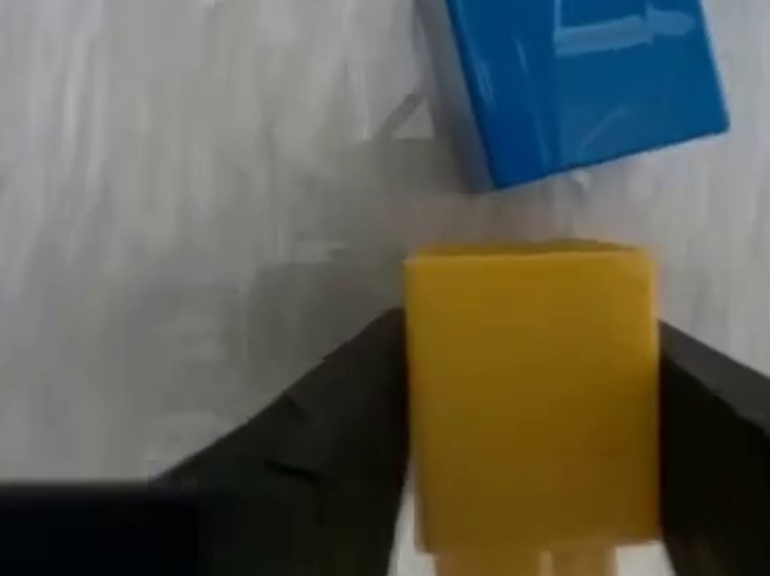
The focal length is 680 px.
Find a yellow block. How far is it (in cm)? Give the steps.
Position in the image: (533, 389)
Opposite edges: (412, 426), (659, 424)
Size in the image = sqrt((659 - 412)^2 + (426 - 424)^2) = 247 px
Real size: about 3.1 cm
Distance from the camera = focal length * real size / size in the image = 680 * 3.1 / 247 = 8.5 cm
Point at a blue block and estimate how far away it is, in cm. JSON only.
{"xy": [569, 15], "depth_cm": 8.4}
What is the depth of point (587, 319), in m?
0.082
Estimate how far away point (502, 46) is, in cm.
8.4
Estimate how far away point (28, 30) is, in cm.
11.1
